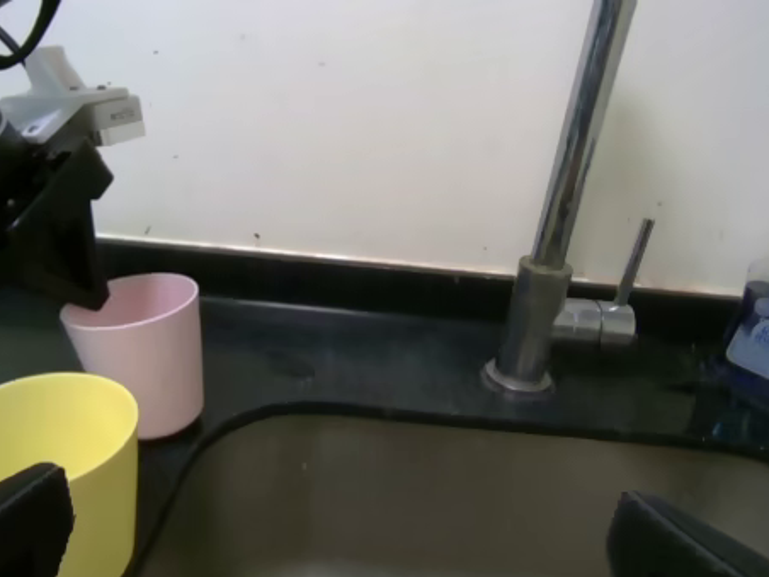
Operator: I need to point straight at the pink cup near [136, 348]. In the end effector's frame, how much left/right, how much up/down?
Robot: 110 mm left, then 79 mm down
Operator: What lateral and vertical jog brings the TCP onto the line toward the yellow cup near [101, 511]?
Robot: 96 mm left, then 96 mm down
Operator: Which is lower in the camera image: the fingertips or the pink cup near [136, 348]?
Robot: The fingertips
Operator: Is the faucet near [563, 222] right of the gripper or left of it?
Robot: Right
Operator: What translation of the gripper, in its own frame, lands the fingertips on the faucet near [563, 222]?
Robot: 144 mm right, then 47 mm down, then 289 mm forward
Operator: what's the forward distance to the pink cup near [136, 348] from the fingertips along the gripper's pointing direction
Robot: About 177 mm
